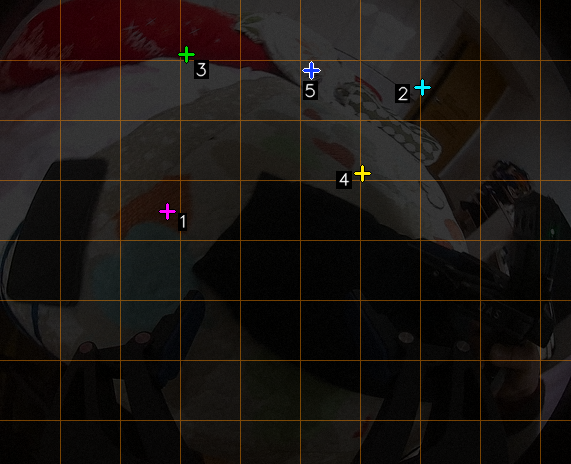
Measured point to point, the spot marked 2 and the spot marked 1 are 302 centimetres apart.
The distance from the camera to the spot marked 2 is 178 centimetres.
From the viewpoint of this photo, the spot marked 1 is 18 centimetres away.
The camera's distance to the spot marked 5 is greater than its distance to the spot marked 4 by 15 centimetres.
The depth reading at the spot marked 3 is 42 centimetres.
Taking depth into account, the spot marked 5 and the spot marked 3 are 37 centimetres apart.
